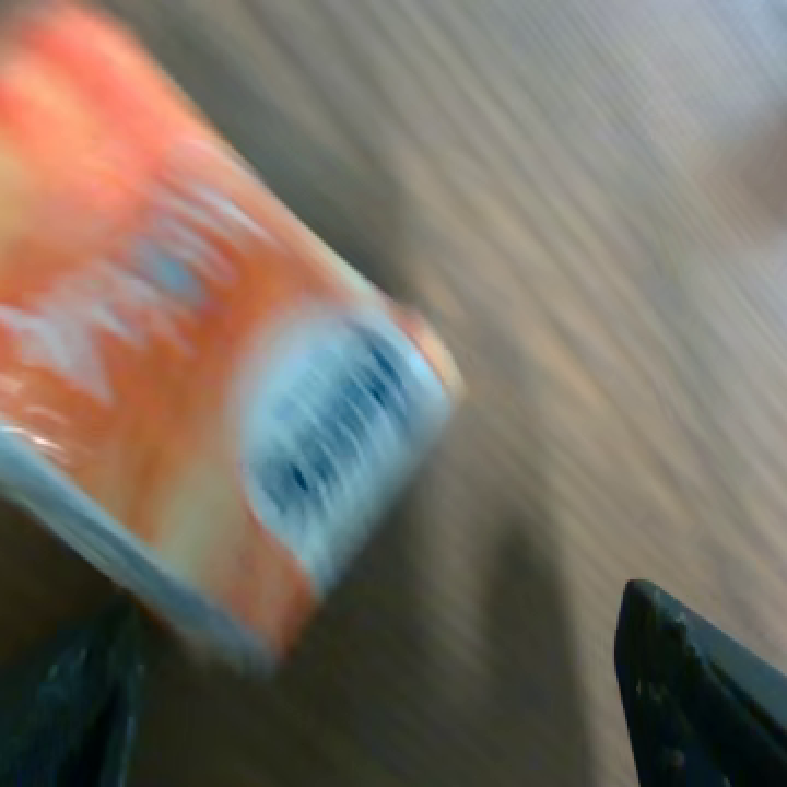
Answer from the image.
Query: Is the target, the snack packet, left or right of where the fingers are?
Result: left
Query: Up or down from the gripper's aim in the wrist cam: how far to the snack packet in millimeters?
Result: 54 mm up
